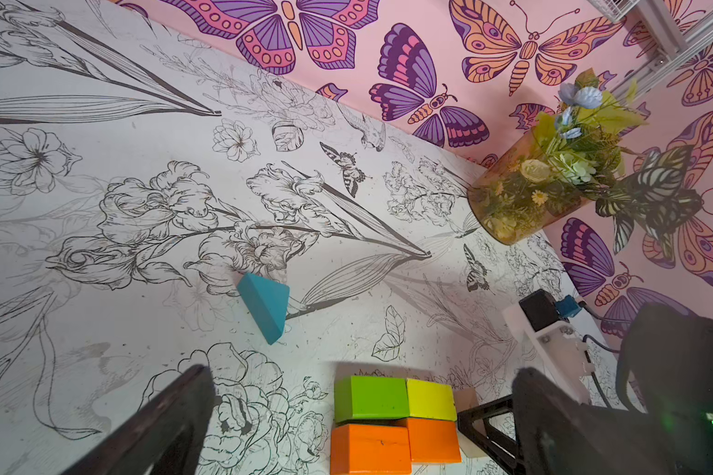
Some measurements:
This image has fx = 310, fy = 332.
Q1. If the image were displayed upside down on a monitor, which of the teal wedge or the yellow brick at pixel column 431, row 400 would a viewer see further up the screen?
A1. the yellow brick

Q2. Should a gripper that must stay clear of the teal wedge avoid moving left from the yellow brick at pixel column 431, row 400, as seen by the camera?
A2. yes

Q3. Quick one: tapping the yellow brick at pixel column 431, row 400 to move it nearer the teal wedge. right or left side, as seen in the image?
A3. right

